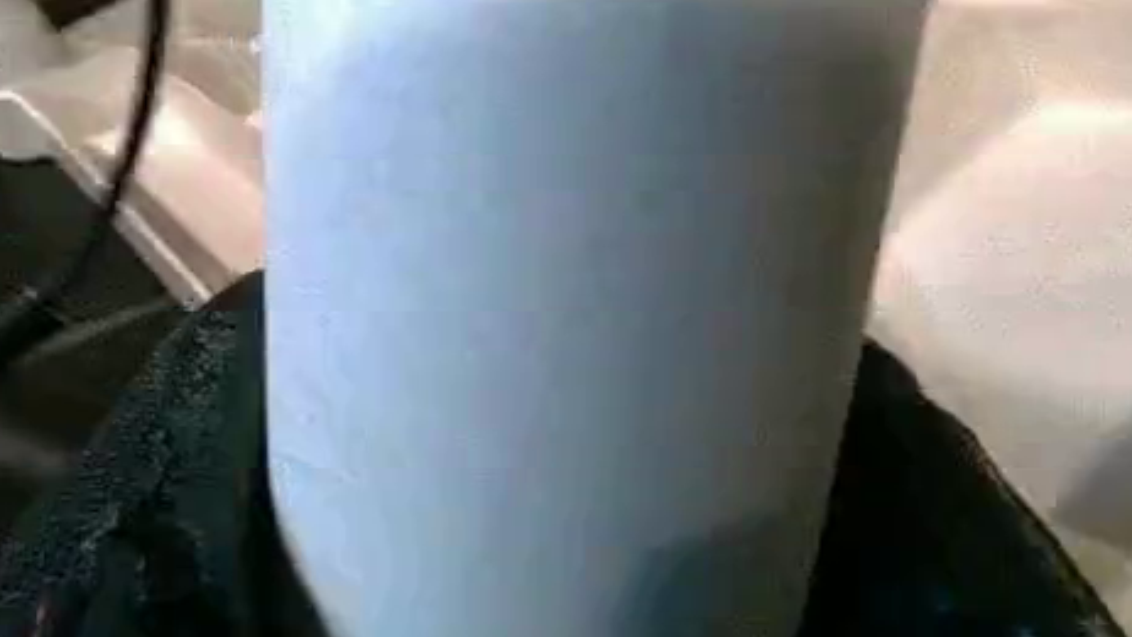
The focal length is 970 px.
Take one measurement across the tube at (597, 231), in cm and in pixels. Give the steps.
True size ≈ 4.1 cm
Endpoints: (268, 231), (878, 231)
Size in pixels = 878 - 268 = 610 px
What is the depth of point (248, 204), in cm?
37.9
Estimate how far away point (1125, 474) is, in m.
0.195
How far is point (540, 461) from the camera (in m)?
0.062
